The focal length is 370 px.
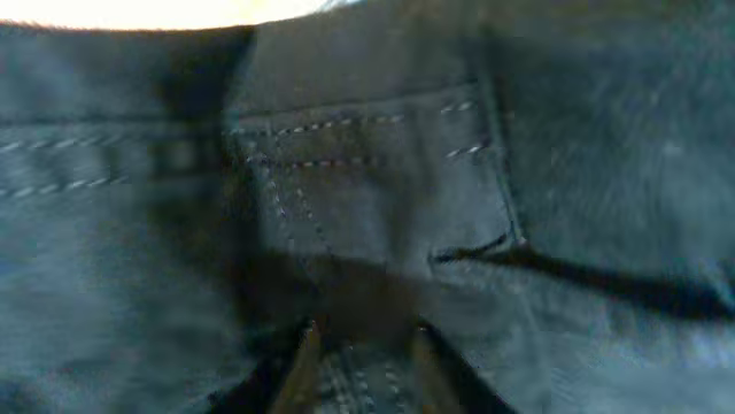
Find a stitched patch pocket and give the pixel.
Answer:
[379, 173]

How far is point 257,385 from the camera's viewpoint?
0.200ft

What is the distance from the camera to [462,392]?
0.06 meters
